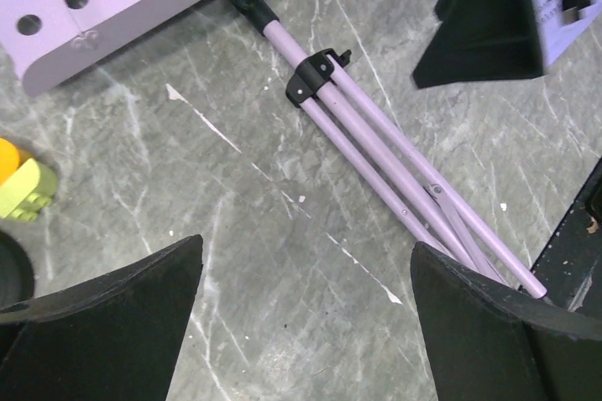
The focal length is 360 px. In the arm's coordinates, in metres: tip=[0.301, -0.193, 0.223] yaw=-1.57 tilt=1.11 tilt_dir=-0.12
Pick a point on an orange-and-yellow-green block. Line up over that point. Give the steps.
Orange-and-yellow-green block: pixel (11, 184)
Spot straight below the gripper: (262, 264)
Error right in the picture ≈ -0.200 m
Error up in the picture ≈ 0.055 m
Picture right, in the arm's axes = (cos(yaw), sin(yaw)) = (cos(-1.57), sin(-1.57)) = (0.001, -1.000)
Picture up, in the arm's axes = (-sin(yaw), cos(yaw)) = (1.000, 0.001)
Move = error right · picture right + error up · picture up = -0.200 · (0.001, -1.000) + 0.055 · (1.000, 0.001) = (0.055, 0.200) m
New position = tip + move = (0.301, -0.193) + (0.055, 0.200) = (0.356, 0.007) m
Distance to move = √(0.055² + 0.200²) = 0.207 m
Lined up before moving (within 0.02 m)? 0.207 ≥ 0.02, so no
